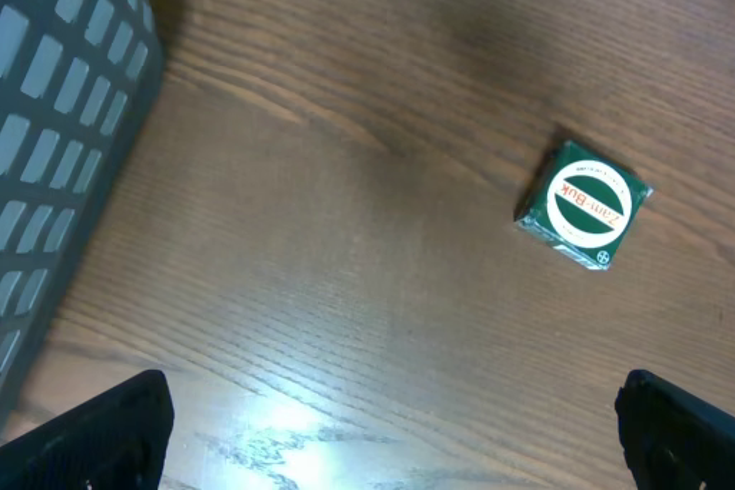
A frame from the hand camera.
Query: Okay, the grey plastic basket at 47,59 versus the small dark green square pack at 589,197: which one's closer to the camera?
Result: The grey plastic basket is nearer the lens.
